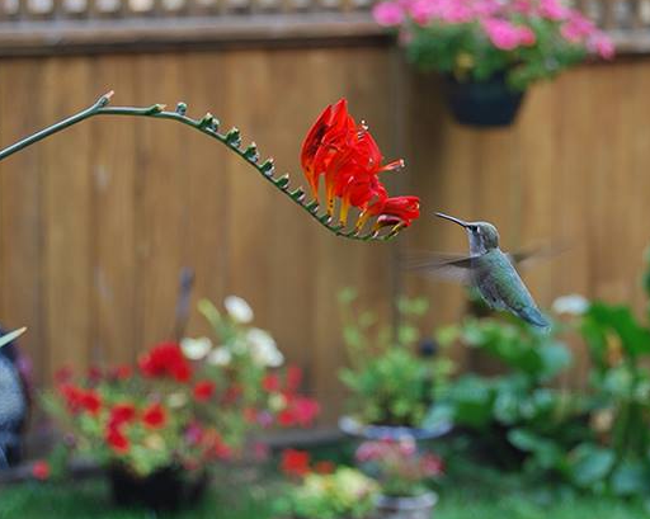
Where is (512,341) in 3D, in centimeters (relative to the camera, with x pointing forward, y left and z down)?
(495, -65, 29)

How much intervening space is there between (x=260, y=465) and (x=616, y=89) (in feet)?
6.67

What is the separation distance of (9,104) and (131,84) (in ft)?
1.39

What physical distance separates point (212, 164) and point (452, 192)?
942 millimetres

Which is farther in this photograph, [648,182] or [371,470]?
[648,182]

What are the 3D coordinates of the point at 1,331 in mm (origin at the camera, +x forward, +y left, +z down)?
(4814, 1084, 243)

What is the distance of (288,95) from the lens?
5.15 meters

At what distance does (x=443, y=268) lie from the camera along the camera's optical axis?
1.91 meters

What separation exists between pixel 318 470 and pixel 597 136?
180 cm

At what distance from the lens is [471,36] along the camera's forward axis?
490cm

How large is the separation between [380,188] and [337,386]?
401 centimetres

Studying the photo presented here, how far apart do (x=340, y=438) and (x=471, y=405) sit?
0.74 metres

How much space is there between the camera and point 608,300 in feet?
18.8

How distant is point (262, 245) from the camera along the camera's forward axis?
517cm

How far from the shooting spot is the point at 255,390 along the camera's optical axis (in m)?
4.60

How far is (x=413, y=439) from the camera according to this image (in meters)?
4.82

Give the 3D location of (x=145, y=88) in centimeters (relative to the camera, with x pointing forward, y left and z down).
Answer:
(497, 62, -60)

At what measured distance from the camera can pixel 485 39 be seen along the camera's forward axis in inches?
193

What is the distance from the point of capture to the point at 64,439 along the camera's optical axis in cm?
457
